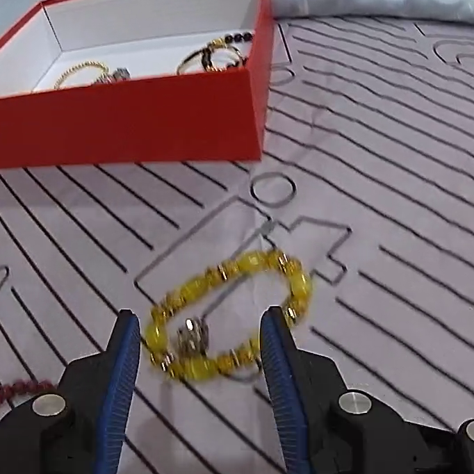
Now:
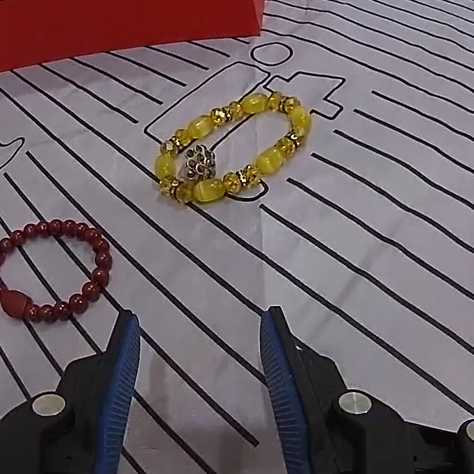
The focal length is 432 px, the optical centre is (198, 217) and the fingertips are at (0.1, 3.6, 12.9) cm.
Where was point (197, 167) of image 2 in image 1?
[189, 345]
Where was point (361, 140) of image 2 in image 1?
[363, 313]
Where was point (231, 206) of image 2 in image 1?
[224, 385]
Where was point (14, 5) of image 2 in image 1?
out of view
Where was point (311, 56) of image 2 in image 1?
[316, 195]
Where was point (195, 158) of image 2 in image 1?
[187, 335]
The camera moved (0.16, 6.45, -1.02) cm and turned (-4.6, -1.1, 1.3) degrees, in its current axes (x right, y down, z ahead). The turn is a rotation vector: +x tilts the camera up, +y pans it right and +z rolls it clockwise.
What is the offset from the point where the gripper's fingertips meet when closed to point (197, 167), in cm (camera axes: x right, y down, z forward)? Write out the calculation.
In image 1: (189, 345)
Lens distortion: small
Corrected for the turn = (189, 345) rotated by (4.6, 1.1, -1.3) degrees = (200, 308)
Disparity in y = 308 - 167 = 141 px
Pixels from centre = 308 - 217 = 91 px
Depth = (focal length × move down - pixels from centre × move ahead) / disparity = (432 × 6.45 - 91 × (-1.02)) / 141 = (2786.4 - (-92.82)) / 141 = 2879.22 / 141 = 20.4 cm
Right of the camera = (x - centre x) × depth / focal length = (197 - 198) × 20.4 / 432 = 0.0 cm
Down from the camera = (y - centre y) × depth / focal length = (167 - 217) × 20.4 / 432 = -2.4 cm
Offset = (right, down, depth) - fingertips = (0.0, -2.4, 20.4) - (0.1, 3.6, 12.9) = (-0.1, -6.0, 7.5) cm
Is that point where the fingertips would close? no
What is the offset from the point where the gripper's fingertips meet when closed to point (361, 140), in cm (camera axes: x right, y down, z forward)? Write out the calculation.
In image 1: (363, 313)
Lens distortion: too large to triangulate
Depth ≈ 19.6 cm
Right of the camera ≈ 7.8 cm
Down from the camera ≈ -3.7 cm
Offset = (right, down, depth) - fingertips = (7.8, -3.7, 19.6) - (0.1, 3.6, 12.9) = (7.7, -7.3, 6.7) cm
Is that point where the fingertips would close? no
